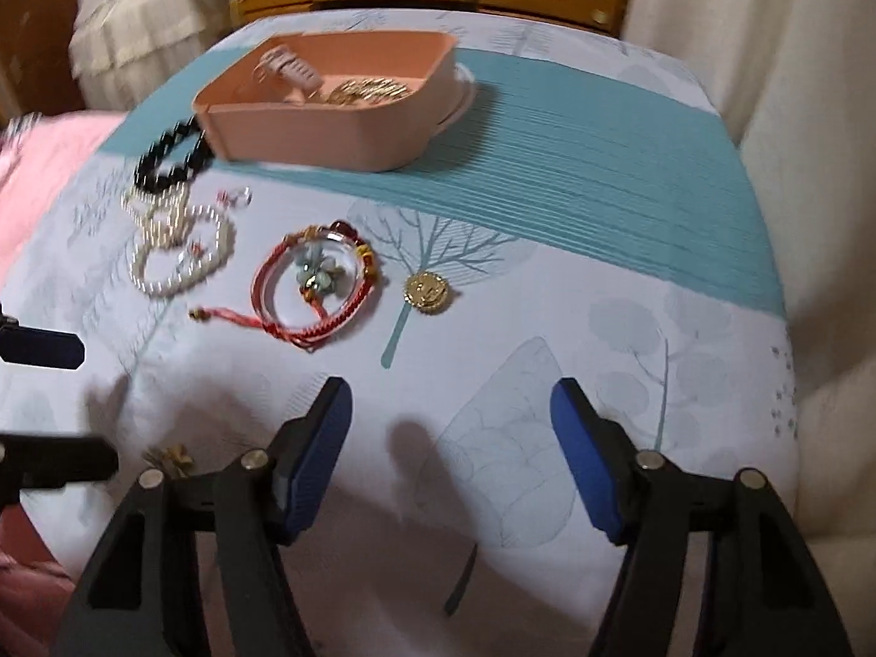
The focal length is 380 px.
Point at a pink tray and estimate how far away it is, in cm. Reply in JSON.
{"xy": [251, 120], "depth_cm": 19.9}
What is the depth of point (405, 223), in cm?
19.7
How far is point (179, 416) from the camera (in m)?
0.137
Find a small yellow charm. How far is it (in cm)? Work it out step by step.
Position in the image: (427, 291)
Edges: (408, 279), (446, 304)
Span in pixels = sqrt((446 - 408)**2 + (304 - 279)**2) = 45 px
Real span ~ 2.1 cm
Distance from the camera = focal length * real span / span in pixels = 380 * 2.1 / 45 = 17.7 cm
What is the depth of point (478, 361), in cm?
15.6
